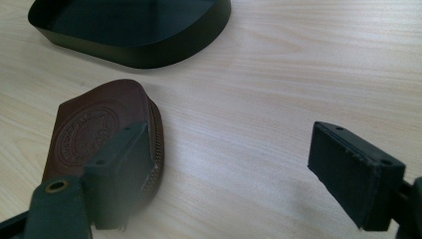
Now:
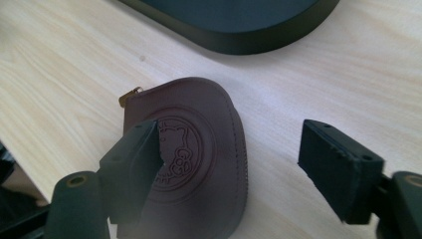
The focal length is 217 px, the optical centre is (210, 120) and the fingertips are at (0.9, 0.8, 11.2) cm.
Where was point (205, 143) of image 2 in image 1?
[120, 123]
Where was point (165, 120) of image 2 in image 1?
[90, 112]
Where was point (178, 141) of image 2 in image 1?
[99, 125]
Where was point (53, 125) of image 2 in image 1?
out of view
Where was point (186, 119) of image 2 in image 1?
[107, 108]
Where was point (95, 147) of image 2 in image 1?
[28, 163]
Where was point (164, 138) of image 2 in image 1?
[87, 125]
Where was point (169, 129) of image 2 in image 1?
[92, 118]
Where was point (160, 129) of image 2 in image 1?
[85, 120]
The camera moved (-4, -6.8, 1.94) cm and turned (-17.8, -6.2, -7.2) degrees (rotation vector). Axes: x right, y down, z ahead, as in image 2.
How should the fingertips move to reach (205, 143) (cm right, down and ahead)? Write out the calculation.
Match in image 1: (120, 123)
Lens distortion: small
With the camera's turn undone = (120, 123) rotated by (17.8, 6.2, 7.2) degrees = (147, 45)
Disparity in y = 45 − 143 = -98 px
Pixels from centre = 45 − 120 = -75 px
Depth = (focal length × move down − pixels from centre × move ahead) ÷ disparity = (217 × (-6.8) − (-75) × 1.94) ÷ (-98) = (-1475.6 − (-145.5)) ÷ (-98) = -1330.1 ÷ (-98) = 13.6 cm
Right of the camera = (x − centre x) × depth ÷ focal length = (205 − 210) × 13.6 ÷ 217 = -0.3 cm
Down from the camera = (y − centre y) × depth ÷ focal length = (143 − 120) × 13.6 ÷ 217 = 1.4 cm
Offset = (right, down, depth) − fingertips = (-0.3, 1.4, 13.6) − (0.9, 0.8, 11.2) = (-1.2, 0.6, 2.4) cm
Between the fingers? no
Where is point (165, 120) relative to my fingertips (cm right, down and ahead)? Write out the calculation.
Match in image 1: (90, 112)
Lens distortion: small
With the camera's turn undone = (90, 112) rotated by (17.8, 6.2, 7.2) degrees = (118, 30)
Disparity in y = 30 − 120 = -90 px
Pixels from centre = 30 − 120 = -90 px
Depth = (focal length × move down − pixels from centre × move ahead) ÷ disparity = (217 × (-6.8) − (-90) × 1.94) ÷ (-90) = (-1475.6 − (-174.6)) ÷ (-90) = -1301 ÷ (-90) = 14.5 cm
Right of the camera = (x − centre x) × depth ÷ focal length = (165 − 210) × 14.5 ÷ 217 = -3.0 cm
Down from the camera = (y − centre y) × depth ÷ focal length = (120 − 120) × 14.5 ÷ 217 = 0.0 cm
Offset = (right, down, depth) − fingertips = (-3.0, 0.0, 14.5) − (0.9, 0.8, 11.2) = (-3.9, -0.8, 3.3) cm
Between the fingers? no
